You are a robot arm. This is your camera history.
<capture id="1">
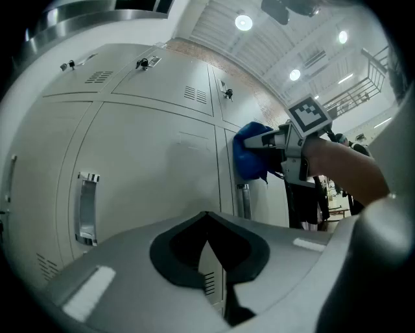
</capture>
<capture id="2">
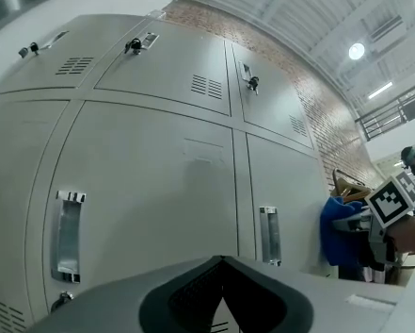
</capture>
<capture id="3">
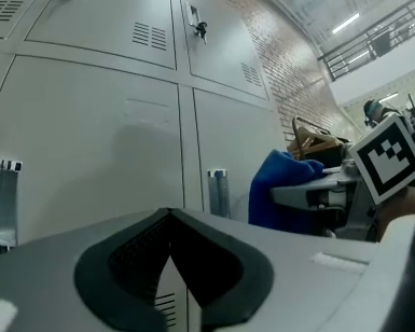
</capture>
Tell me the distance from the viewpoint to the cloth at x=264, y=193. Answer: Approximately 23.3 centimetres.
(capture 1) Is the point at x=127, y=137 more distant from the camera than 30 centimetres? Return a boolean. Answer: False
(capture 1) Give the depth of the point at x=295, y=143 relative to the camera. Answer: 13.3 centimetres from the camera.
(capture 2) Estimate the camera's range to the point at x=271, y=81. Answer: I'd estimate 44.8 centimetres.
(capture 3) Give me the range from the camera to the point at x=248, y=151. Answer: Approximately 33.3 centimetres.
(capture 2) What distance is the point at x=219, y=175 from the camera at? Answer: Depth: 21.8 centimetres.
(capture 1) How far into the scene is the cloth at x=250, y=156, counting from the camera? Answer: That's 20.9 centimetres.
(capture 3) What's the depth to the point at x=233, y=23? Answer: Close to 43.9 centimetres.
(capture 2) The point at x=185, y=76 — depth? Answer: The depth is 29.3 centimetres.
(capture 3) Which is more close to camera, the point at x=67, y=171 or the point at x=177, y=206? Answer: It looks like the point at x=67, y=171 is nearer.
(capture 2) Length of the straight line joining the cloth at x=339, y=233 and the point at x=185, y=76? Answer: Around 48.3 centimetres, point to point.
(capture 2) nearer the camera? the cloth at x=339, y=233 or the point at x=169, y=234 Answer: The point at x=169, y=234.
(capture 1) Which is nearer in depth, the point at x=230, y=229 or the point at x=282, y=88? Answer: The point at x=230, y=229 sits closer.
